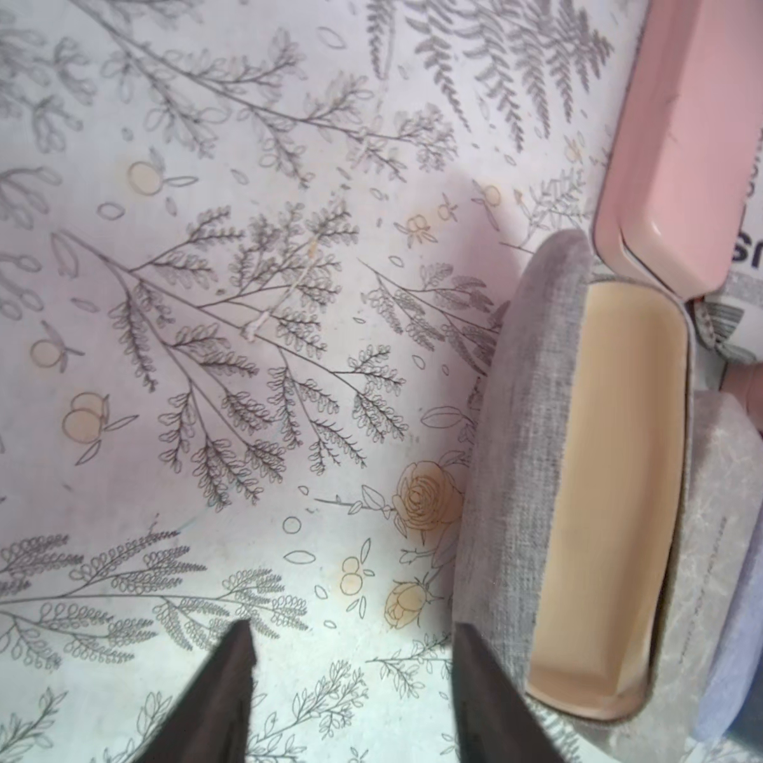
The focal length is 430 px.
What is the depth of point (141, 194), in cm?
12.6
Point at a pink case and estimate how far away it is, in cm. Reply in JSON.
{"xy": [669, 213], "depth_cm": 18.8}
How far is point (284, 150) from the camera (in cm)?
14.4
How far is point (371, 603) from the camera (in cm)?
16.1
